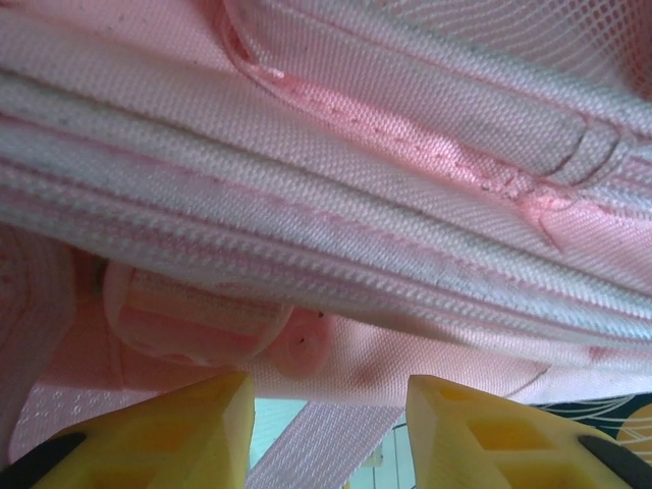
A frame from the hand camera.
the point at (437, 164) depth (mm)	74
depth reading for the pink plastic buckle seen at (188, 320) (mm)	75
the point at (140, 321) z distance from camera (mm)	74
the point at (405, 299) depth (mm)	62
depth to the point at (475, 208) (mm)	67
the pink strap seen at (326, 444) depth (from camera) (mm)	124
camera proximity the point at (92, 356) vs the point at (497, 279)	point at (497, 279)
